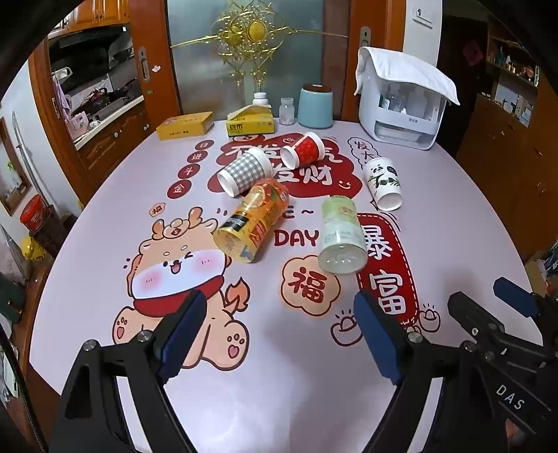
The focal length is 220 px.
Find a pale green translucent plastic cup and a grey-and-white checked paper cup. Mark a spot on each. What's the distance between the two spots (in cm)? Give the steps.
Pale green translucent plastic cup: pixel (342, 235), depth: about 25.0 cm
Grey-and-white checked paper cup: pixel (244, 171), depth: about 35.8 cm
Gap across the image: about 17.5 cm
Depth gap = 35.8 - 25.0 = 10.8 cm
Straight-line distance = sqrt(gap across the image^2 + depth gap^2) = sqrt(17.5^2 + 10.8^2) = 20.6 cm
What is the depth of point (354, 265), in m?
0.269
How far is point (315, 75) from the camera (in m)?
0.579
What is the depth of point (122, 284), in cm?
27.1
